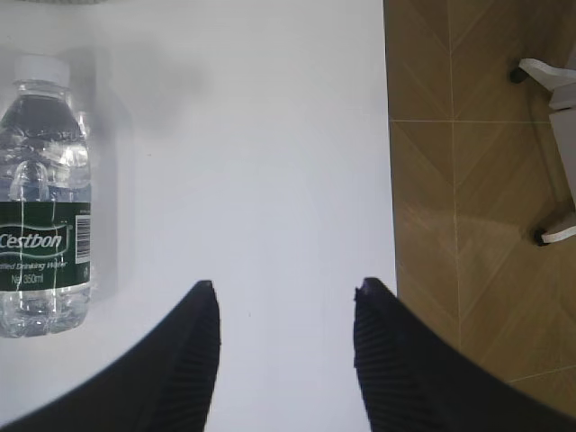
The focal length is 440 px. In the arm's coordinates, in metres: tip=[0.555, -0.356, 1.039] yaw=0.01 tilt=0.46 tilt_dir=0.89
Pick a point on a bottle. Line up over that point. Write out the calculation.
Bottle: at (45, 164)
Spot straight below the gripper: (185, 208)
Error right in the image ≈ -0.090 m
Error up in the image ≈ 0.035 m
Image right, in the arm's axes = (cos(yaw), sin(yaw)) = (cos(0.01), sin(0.01)) = (1.000, 0.010)
Image up, in the arm's axes = (-sin(yaw), cos(yaw)) = (-0.010, 1.000)
Move = error right × image right + error up × image up = -0.090 × (1.000, 0.010) + 0.035 × (-0.010, 1.000) = (-0.090, 0.034) m
New position = tip + move = (0.555, -0.356) + (-0.090, 0.034) = (0.465, -0.322) m
Distance to move = √((-0.090)² + 0.034²) = 0.096 m
Lined up to begin with (within 0.02 m)? 0.096 ≥ 0.02, so no
